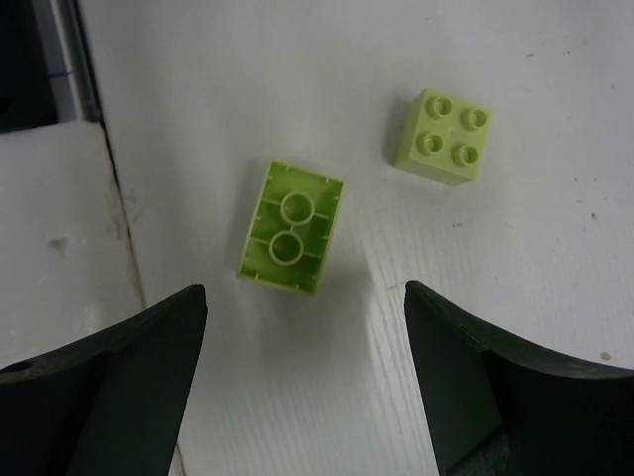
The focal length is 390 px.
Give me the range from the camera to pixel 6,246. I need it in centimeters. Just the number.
15.6
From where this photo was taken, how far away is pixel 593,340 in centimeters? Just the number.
19.1
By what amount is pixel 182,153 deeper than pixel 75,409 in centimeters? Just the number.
9.7
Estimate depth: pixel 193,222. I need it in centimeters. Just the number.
16.7
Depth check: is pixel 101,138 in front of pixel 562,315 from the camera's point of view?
Yes.
